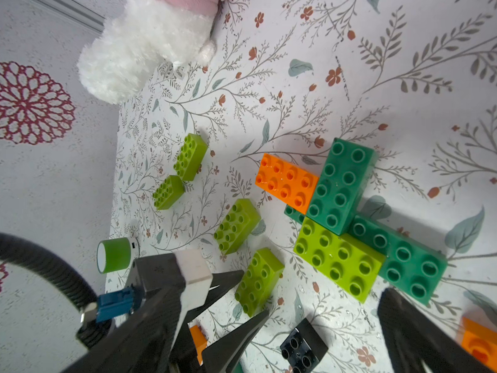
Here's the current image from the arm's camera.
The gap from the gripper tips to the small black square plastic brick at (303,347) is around 0.134 m.
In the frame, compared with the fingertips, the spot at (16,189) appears higher.
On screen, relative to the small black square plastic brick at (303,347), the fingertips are higher.
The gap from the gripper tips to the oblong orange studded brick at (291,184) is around 0.102 m.
